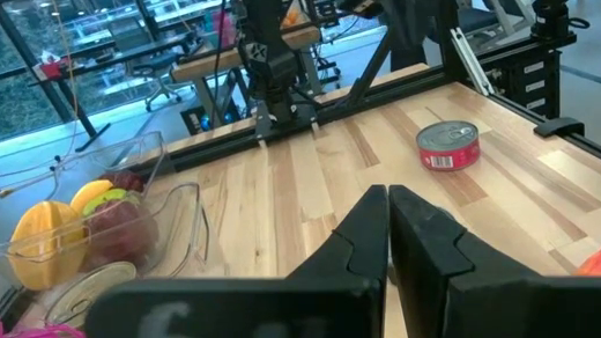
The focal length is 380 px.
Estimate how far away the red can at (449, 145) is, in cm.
49.4
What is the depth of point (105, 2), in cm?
386.9
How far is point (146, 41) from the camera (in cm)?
399.7
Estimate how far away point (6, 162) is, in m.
3.96
